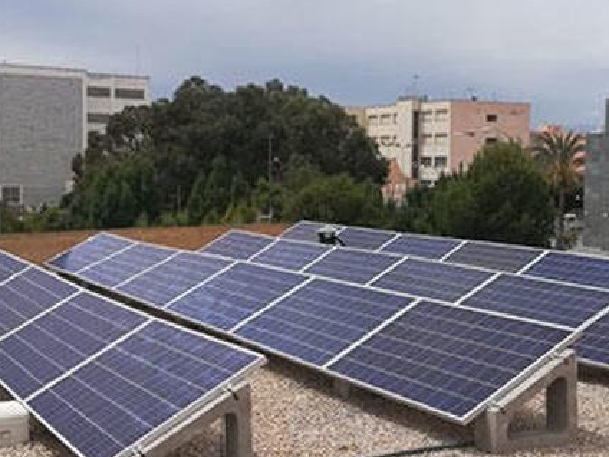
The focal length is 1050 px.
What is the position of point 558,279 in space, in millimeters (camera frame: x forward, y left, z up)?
(25283, -6221, -1247)

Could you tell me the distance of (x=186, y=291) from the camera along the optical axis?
939 inches

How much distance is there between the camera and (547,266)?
26.5 m

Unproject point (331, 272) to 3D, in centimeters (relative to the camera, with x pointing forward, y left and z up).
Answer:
(2739, -70, -114)

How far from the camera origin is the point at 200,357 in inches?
508

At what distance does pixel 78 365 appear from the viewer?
566 inches

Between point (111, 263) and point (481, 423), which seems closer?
point (481, 423)

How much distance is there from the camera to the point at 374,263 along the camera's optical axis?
27308 millimetres

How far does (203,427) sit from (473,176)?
160 feet

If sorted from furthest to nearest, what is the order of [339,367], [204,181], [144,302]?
[204,181], [144,302], [339,367]

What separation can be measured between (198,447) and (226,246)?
71.1 ft

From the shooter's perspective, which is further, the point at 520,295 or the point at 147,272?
the point at 147,272

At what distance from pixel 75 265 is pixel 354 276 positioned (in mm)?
10142

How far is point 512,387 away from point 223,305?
29.1ft

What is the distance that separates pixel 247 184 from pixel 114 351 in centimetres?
6324

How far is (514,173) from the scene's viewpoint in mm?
57687

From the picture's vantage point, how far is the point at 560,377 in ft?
45.9

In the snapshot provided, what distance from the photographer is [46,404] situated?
13.7m

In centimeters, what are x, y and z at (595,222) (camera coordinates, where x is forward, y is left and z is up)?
(7262, -2055, 50)

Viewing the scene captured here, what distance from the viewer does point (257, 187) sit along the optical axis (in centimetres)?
7197

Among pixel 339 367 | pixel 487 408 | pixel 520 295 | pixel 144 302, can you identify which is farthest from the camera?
pixel 144 302

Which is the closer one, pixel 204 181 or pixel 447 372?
pixel 447 372

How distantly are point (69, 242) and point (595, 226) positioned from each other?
1742 inches
